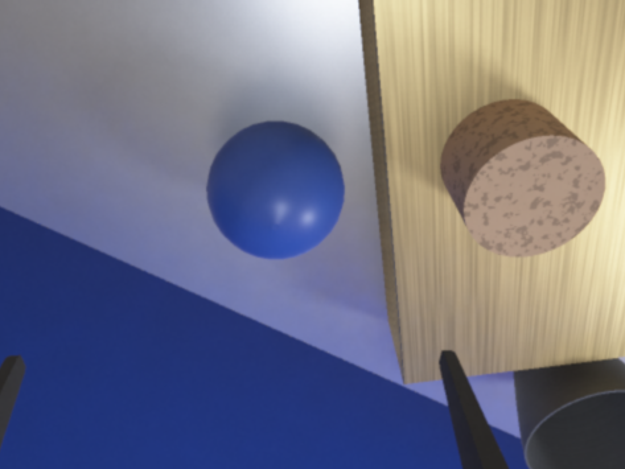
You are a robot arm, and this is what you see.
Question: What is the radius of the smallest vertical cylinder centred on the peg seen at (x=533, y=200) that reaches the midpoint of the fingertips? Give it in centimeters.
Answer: 9.6 centimeters

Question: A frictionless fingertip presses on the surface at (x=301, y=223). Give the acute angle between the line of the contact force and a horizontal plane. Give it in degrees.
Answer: 68°

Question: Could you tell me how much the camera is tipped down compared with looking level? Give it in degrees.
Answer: 57°

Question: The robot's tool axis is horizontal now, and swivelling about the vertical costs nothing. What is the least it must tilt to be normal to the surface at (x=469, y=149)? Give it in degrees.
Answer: 0°

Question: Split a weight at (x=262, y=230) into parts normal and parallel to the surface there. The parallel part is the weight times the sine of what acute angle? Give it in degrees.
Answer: 10°

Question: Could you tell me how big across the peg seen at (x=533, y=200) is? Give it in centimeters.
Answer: 4.6 centimeters

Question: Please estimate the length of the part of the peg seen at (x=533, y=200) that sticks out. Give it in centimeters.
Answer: 3.3 centimeters

